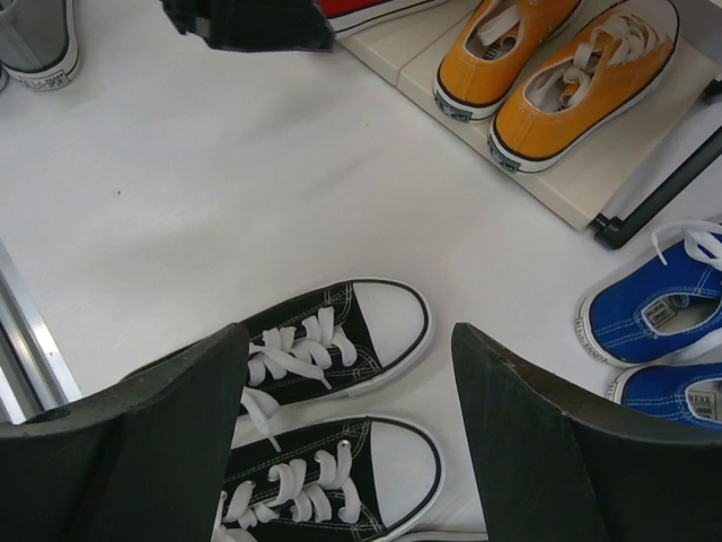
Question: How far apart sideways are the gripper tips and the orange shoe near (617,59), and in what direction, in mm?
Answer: 216 mm right

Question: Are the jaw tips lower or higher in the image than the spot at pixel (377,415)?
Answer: higher

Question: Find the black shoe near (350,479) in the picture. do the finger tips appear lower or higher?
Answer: higher

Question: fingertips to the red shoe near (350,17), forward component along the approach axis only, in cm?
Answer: 37.2 cm

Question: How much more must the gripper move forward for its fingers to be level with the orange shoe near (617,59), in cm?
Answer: 28.6 cm

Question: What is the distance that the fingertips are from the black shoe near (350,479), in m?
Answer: 0.180 m

